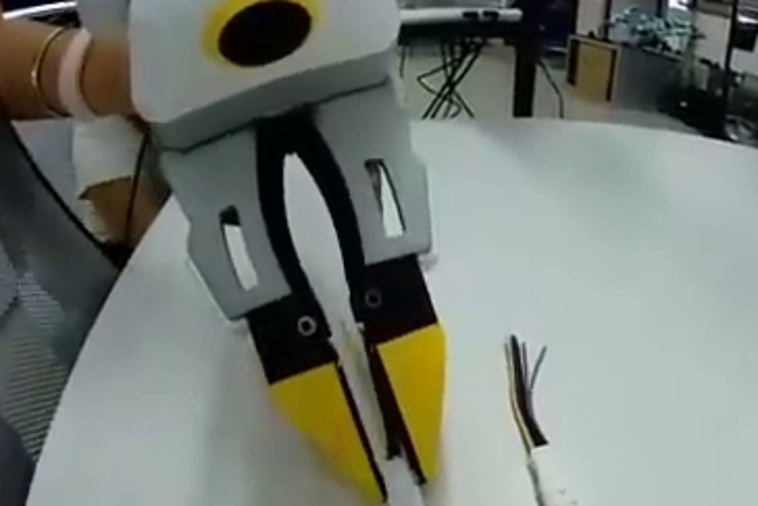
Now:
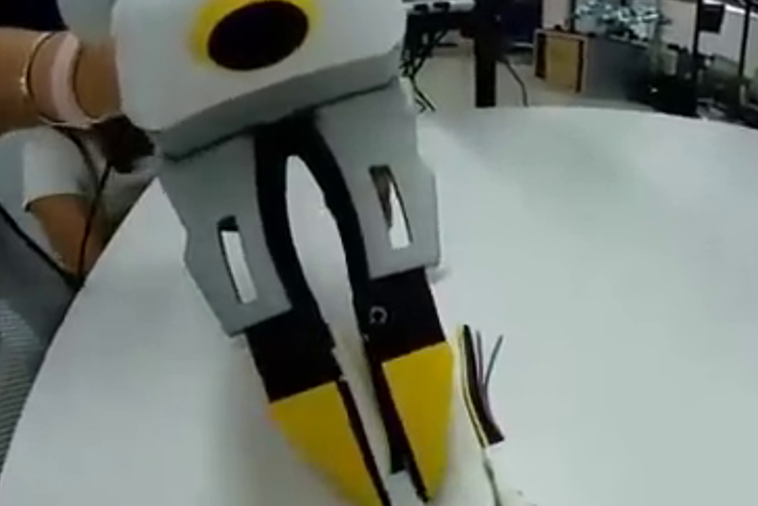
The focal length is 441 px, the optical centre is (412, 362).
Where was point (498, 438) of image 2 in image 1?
[542, 442]
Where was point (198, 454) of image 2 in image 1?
[252, 440]
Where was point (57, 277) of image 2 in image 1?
[102, 258]
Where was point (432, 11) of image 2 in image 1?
[481, 19]
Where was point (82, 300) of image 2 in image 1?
[123, 281]
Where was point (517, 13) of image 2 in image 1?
[553, 18]
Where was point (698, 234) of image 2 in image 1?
[724, 258]
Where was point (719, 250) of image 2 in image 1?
[743, 276]
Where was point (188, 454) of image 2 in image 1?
[241, 440]
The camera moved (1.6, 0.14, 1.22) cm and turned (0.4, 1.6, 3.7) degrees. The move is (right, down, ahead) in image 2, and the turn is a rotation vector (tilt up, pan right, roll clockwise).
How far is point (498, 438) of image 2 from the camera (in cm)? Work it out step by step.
In image 1: (542, 442)
Lens distortion: small
Corrected for the turn = (542, 442) rotated by (-0.4, -1.6, -3.7) degrees = (534, 436)
Parallax in x = 534 - 498 = 36 px
Pixels from centre = 534 - 412 = 122 px
Depth = (focal length * move right - pixels from centre * move ahead) / parallax = (441 * 1.6 - 122 * 1.22) / 36 = (705.6 - 148.84) / 36 = 556.76 / 36 = 15.5 cm
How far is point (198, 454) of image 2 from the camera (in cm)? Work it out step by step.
In image 1: (252, 440)
Lens distortion: too large to triangulate
Estimated depth ~ 15.8 cm
